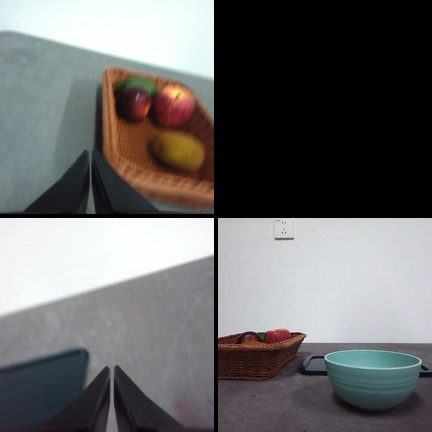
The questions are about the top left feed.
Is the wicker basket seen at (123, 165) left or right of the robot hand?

The wicker basket seen at (123, 165)? right.

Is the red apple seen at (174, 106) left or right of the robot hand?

The red apple seen at (174, 106)? right.

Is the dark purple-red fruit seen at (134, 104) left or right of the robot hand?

The dark purple-red fruit seen at (134, 104)? right.

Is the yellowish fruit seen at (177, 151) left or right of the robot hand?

The yellowish fruit seen at (177, 151)? right.

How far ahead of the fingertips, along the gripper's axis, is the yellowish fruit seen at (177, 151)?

Roughly 12.6 centimetres ahead of the tips.

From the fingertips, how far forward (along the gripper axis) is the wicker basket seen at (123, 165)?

Looks like 7.7 centimetres.

